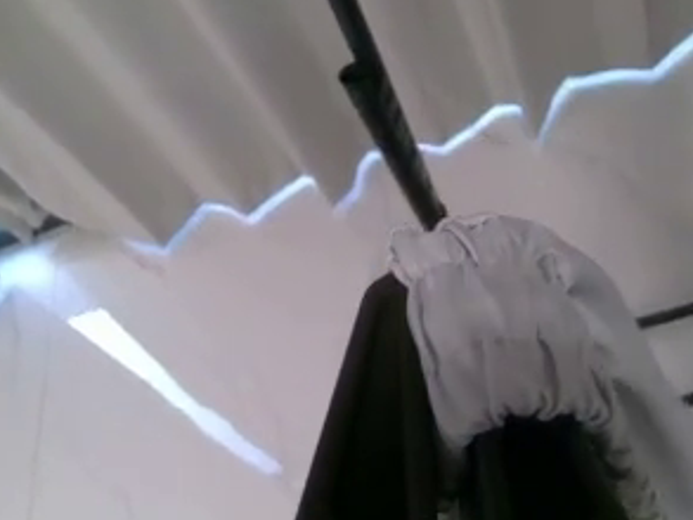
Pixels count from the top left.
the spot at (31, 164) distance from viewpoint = 1.50 metres
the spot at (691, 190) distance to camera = 1.29 metres
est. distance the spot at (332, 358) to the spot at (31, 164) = 0.69 metres
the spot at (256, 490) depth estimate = 1.29 metres
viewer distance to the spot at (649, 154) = 1.36 metres
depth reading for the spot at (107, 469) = 1.42 metres
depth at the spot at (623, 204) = 1.33 metres
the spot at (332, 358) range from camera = 1.37 metres
